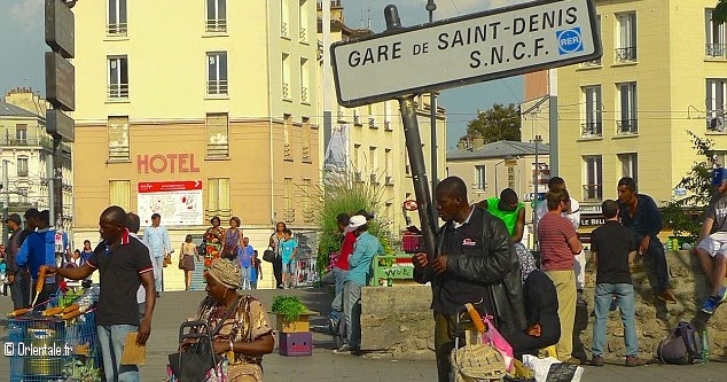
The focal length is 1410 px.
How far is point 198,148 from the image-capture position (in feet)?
206

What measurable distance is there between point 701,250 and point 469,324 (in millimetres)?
8106

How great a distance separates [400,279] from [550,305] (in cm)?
909

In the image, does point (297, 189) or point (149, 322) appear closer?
point (149, 322)

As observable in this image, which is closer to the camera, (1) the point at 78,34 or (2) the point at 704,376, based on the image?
(2) the point at 704,376

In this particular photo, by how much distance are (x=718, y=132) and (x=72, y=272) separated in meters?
50.4

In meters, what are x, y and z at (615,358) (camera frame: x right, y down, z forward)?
(2.93, 1.95, 16.42)

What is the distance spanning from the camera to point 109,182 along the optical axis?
207 feet

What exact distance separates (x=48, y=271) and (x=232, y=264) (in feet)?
16.4

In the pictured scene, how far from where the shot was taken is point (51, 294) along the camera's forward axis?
18.9m

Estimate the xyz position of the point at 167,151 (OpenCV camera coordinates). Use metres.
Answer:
(-8.70, -1.73, 62.81)

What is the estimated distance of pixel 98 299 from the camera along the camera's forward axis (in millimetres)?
11766

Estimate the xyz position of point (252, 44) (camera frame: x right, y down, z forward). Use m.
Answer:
(-4.88, -6.47, 62.22)

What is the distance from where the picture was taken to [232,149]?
62469 millimetres

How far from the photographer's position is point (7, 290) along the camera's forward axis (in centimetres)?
4050

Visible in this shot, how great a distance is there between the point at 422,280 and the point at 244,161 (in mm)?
54143

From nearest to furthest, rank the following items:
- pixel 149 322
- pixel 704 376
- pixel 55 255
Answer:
pixel 149 322
pixel 704 376
pixel 55 255

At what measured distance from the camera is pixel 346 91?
303 inches

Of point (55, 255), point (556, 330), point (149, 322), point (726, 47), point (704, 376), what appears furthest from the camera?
point (726, 47)

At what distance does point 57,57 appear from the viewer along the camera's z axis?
61.0 feet

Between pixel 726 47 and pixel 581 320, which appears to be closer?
pixel 581 320

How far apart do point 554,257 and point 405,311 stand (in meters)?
2.66

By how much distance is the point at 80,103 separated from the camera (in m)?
63.3
